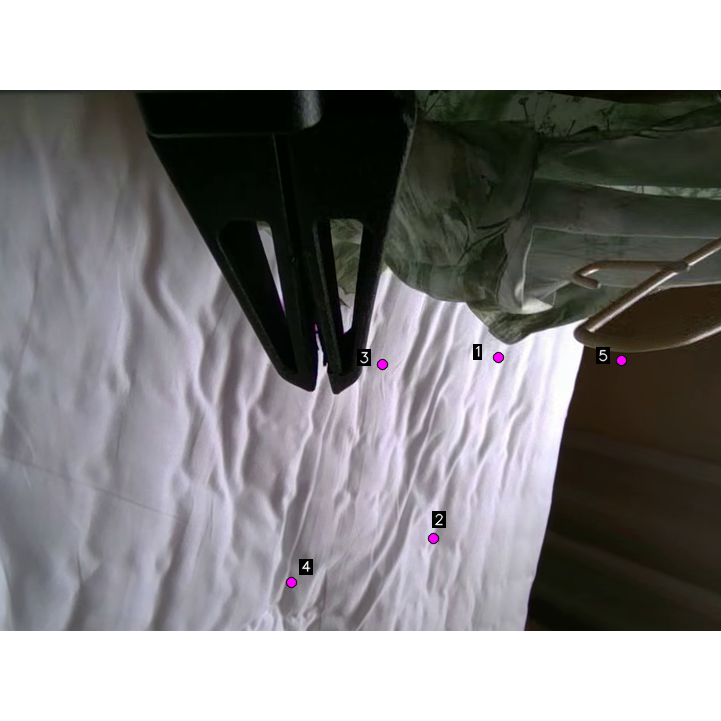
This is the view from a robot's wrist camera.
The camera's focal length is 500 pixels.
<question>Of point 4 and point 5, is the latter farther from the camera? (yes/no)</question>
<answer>Yes.</answer>
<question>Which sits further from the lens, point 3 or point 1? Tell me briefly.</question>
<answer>Point 1, it's more distant.</answer>
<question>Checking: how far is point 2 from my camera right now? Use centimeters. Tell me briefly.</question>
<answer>It's about 67.2 cm away.</answer>
